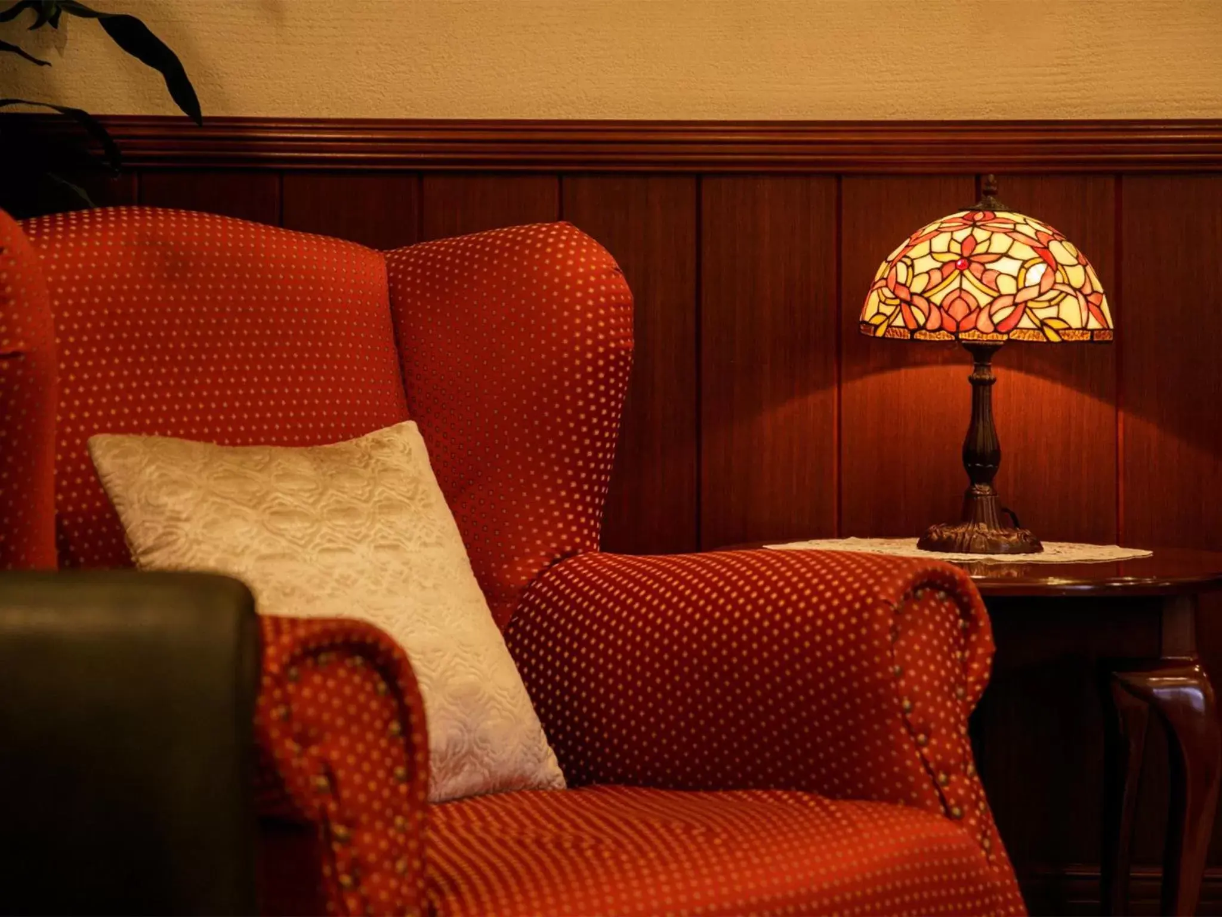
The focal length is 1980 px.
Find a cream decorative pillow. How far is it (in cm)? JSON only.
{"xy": [346, 571], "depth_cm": 186.0}
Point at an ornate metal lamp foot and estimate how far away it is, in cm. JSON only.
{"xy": [980, 474], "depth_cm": 239.4}
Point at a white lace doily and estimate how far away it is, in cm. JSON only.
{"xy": [912, 549], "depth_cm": 238.9}
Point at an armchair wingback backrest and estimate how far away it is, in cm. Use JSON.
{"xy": [338, 365], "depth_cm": 216.9}
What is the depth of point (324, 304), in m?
2.19
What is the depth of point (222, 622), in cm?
145.3
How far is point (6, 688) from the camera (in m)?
1.43
